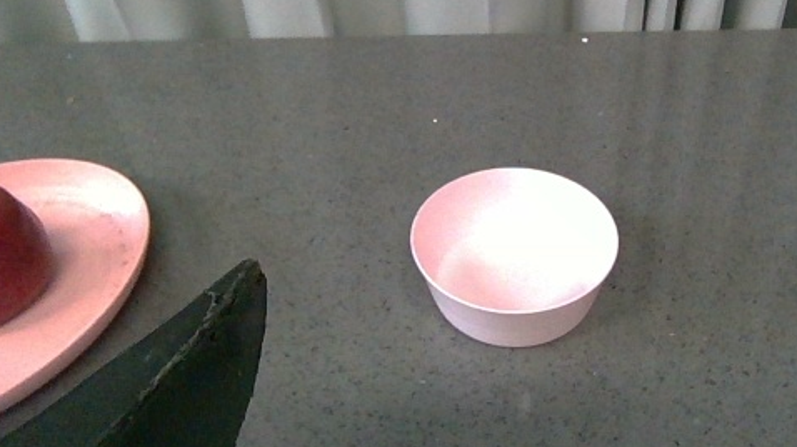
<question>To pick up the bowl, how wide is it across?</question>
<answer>4.6 inches</answer>
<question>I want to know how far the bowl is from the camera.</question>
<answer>17.0 inches</answer>
